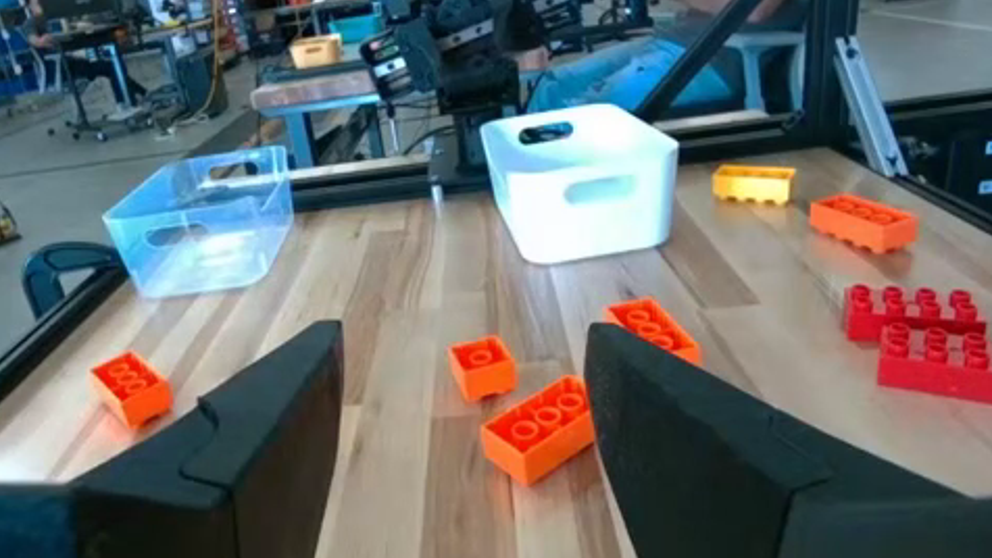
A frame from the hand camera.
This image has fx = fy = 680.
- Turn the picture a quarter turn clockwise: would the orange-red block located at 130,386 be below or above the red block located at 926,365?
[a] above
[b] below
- [a]
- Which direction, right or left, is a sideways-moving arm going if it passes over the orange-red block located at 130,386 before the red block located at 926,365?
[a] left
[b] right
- [b]
